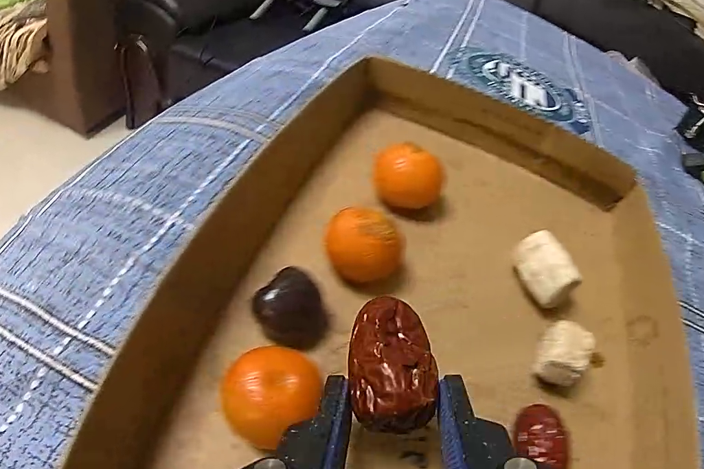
> From the point of view of a person staring straight into this camera, is the cardboard tray at x=169, y=323 toward their left or right?
Right.
> With 12 o'clock as straight ahead, which is closer to the direction of the cardboard tray at x=169, y=323 for a viewer at the camera looking where it looks: 9 o'clock or 3 o'clock?
9 o'clock.
